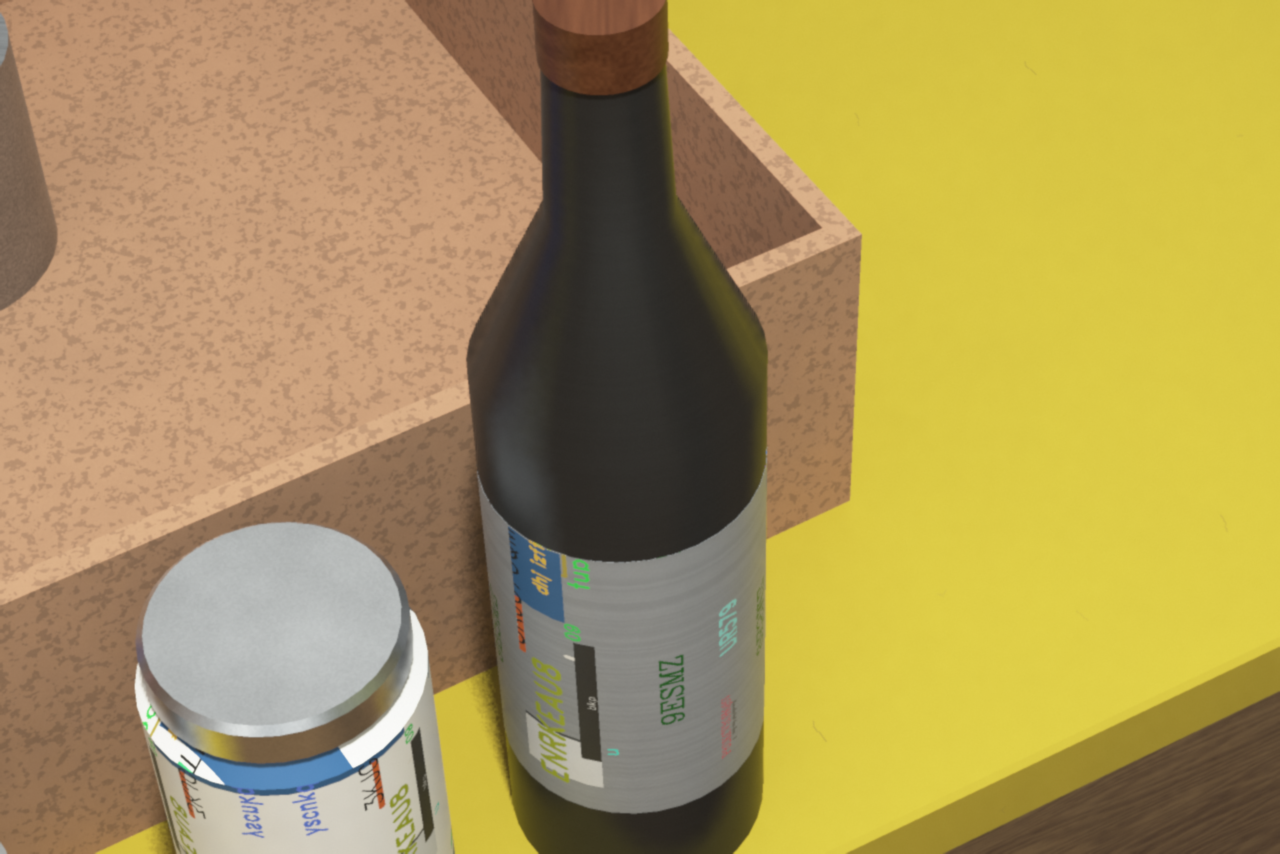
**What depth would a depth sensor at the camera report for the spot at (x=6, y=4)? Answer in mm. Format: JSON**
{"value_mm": 1084}

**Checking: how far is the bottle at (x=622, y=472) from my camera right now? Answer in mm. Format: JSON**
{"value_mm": 665}

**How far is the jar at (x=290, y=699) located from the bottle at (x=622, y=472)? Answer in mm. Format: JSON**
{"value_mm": 100}

